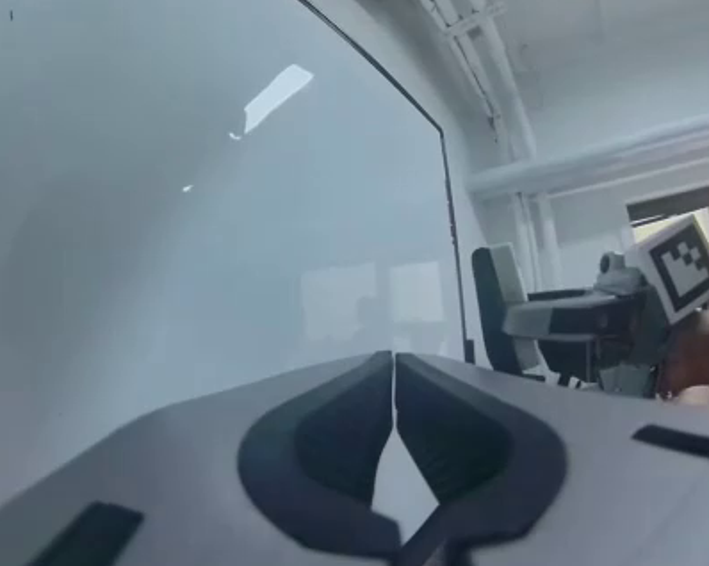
1. i need the depth for the spot at (157, 244)
19.0cm
2. Quick one: depth of the spot at (590, 257)?
159.3cm
3. So is the spot at (180, 303) further from the camera than 11cm, would you say?
Yes
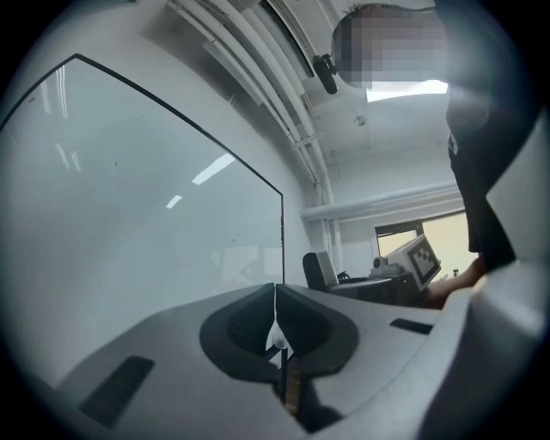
4. i need the depth for the spot at (374, 219)
194.6cm
5. Quick one: depth of the spot at (352, 117)?
157.9cm
6. So is the spot at (357, 154) further from the camera than 100cm, would you say?
Yes
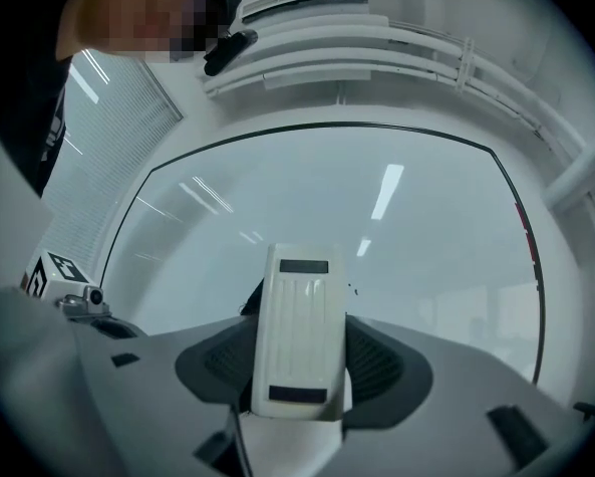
7. i need the depth for the spot at (263, 207)
23.9cm
8. Quick one: depth of the spot at (199, 120)?
98.8cm
9. So is the spot at (175, 184) further from the camera than 90cm, would you say?
No
